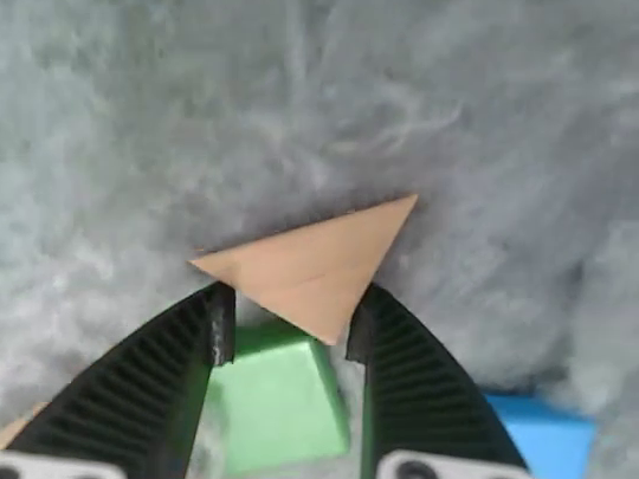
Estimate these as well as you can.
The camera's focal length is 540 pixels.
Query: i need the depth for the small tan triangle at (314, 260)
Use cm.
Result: approximately 11.0 cm
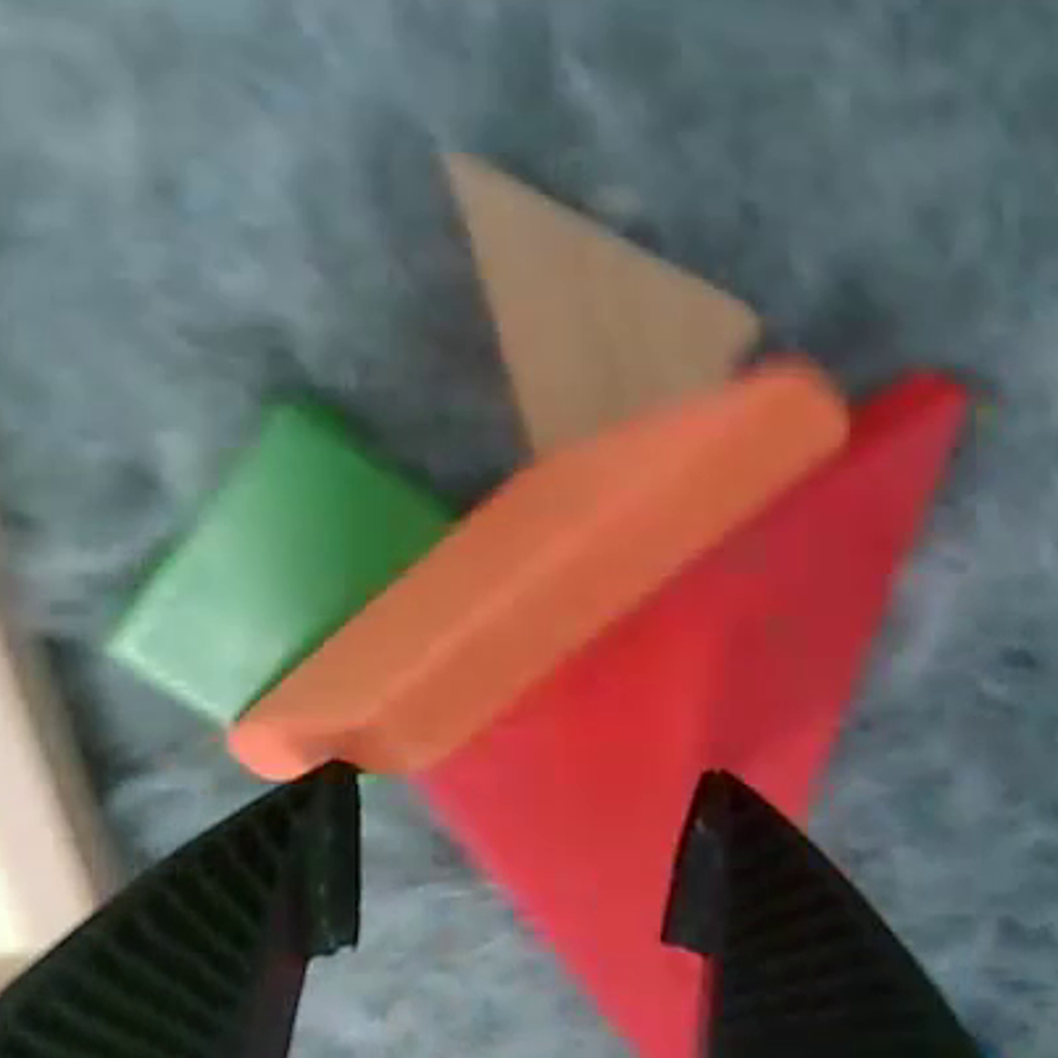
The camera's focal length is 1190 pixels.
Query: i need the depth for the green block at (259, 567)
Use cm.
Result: approximately 13.0 cm
